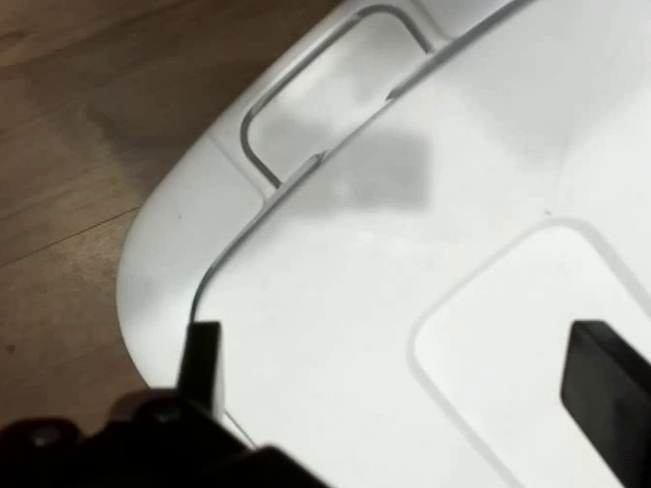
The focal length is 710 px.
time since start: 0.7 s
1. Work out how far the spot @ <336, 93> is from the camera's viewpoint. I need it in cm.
31.3 cm.
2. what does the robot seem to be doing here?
it seems to be moving its open gripper over a white plastic lid, maybe to grab or open it.
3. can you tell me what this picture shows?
a close-up from above of a white plastic lid or bin with rounded corners on a wooden surface, with dark gripper fingers at the bottom and right edges.
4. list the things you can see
white plastic lid, wooden surface, black gripper fingers
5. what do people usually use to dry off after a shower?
a towel
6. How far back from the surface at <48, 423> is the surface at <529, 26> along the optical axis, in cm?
20.4 cm.
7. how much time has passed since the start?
0.7 seconds have passed since the start.
